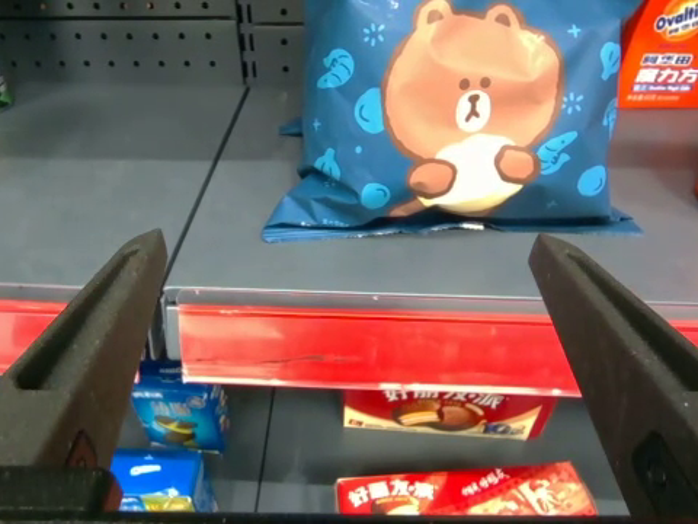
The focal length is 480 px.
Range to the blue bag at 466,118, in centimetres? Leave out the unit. 23.0
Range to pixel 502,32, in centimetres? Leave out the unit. 22.3
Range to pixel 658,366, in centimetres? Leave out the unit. 8.4
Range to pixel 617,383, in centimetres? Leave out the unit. 9.1
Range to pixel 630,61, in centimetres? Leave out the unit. 39.6
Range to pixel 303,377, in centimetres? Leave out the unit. 23.8
